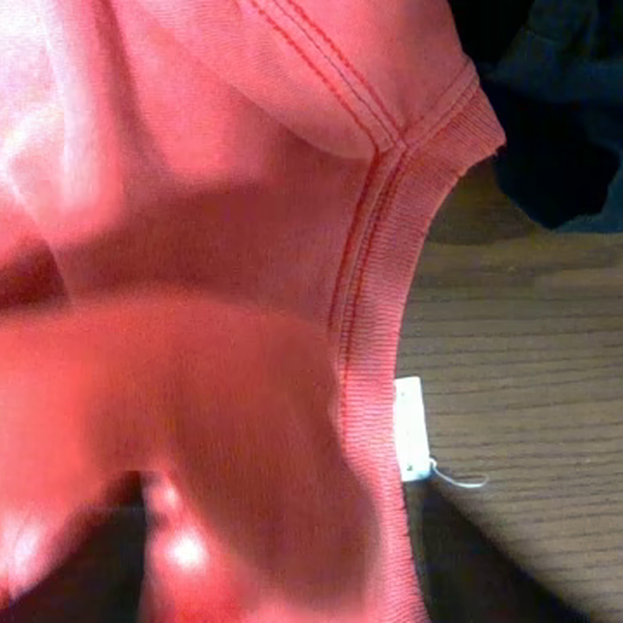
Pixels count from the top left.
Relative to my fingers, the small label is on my right.
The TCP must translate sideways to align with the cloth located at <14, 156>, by 77 millimeters left.
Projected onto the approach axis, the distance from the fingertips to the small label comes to 71 millimeters.
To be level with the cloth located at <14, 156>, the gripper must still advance 92 millimeters.
